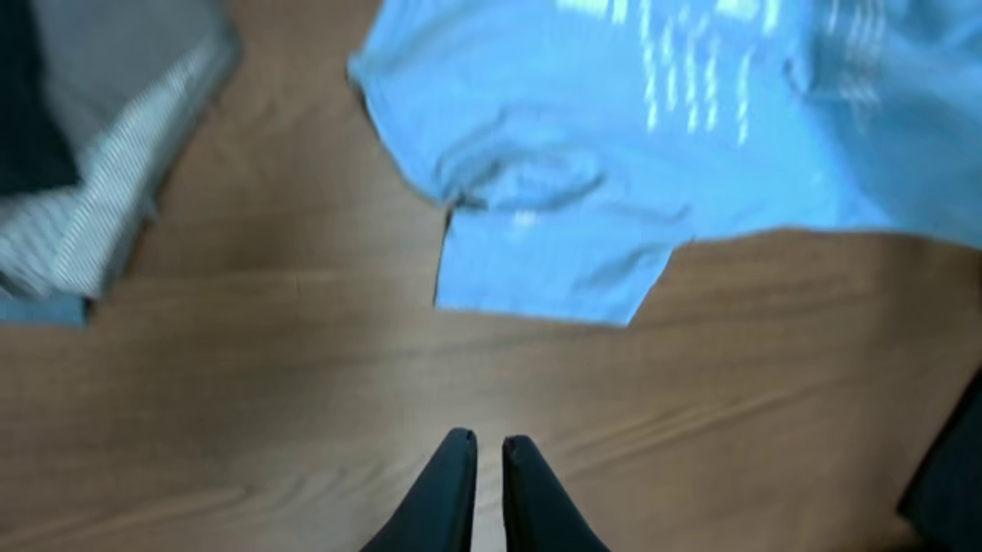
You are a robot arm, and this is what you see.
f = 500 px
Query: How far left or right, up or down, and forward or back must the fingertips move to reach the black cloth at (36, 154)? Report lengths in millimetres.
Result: To get to the black cloth at (36, 154): 226 millimeters left, 19 millimeters up and 174 millimeters forward.
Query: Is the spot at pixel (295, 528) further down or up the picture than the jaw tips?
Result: The spot at pixel (295, 528) is further down in the picture.
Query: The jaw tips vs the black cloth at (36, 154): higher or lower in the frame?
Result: In the frame, the jaw tips appear lower than the black cloth at (36, 154).
